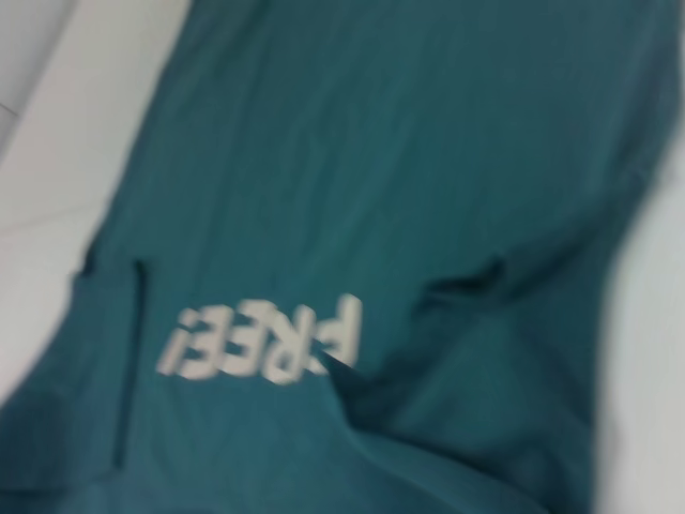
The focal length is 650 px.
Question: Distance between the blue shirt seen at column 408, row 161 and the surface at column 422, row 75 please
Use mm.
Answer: 74 mm

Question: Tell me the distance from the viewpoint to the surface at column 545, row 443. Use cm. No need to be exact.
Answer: 29 cm

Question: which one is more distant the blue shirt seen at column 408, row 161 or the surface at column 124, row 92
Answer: the surface at column 124, row 92

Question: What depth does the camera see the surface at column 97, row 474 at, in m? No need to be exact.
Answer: 0.46 m

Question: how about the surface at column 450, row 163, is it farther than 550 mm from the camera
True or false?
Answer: false

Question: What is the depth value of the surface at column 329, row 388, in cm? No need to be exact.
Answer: 38 cm

